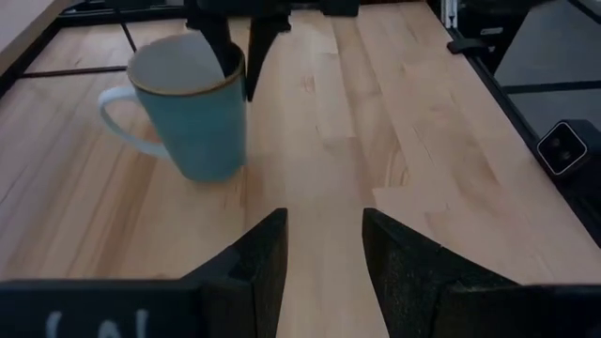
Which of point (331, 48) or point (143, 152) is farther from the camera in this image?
point (331, 48)

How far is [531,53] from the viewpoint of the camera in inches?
76.30

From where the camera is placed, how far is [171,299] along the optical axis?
3.4 centimetres

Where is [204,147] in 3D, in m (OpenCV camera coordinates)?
(-0.089, -0.022, 0.276)

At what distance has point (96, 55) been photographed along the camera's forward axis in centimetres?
52.0

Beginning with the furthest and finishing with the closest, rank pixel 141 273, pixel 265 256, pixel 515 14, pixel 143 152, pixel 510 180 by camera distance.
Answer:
pixel 515 14 → pixel 143 152 → pixel 510 180 → pixel 141 273 → pixel 265 256

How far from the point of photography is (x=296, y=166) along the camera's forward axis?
1.157ft

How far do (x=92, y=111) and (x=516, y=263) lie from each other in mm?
546

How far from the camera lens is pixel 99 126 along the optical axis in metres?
0.41

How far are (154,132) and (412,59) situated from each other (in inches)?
15.62

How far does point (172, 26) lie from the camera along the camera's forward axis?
57.4 cm

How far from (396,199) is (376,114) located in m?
0.13

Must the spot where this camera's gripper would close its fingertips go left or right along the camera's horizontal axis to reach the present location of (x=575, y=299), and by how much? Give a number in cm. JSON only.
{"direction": "right", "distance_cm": 2.1}

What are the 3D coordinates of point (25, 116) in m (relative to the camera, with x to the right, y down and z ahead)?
(-0.392, -0.078, 0.426)

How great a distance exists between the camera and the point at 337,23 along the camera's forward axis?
558 mm

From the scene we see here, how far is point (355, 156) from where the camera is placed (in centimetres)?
36.0

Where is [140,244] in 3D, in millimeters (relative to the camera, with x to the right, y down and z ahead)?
(-160, 72, 299)

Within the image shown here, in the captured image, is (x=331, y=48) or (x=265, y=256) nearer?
(x=265, y=256)

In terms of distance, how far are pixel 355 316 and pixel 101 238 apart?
0.26 m

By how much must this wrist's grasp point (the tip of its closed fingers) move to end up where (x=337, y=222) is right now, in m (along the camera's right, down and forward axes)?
(0.025, 0.032, 0.198)

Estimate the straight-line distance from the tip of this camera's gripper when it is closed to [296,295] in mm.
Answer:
179

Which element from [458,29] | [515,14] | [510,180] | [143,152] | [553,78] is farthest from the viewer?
[553,78]

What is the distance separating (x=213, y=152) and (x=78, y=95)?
1.045ft

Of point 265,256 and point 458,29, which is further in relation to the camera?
point 458,29

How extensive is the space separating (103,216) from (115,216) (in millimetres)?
12

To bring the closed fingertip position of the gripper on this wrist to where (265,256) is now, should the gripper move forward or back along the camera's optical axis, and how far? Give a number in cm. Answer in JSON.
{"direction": "back", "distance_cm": 4.0}

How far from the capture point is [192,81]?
0.934 ft
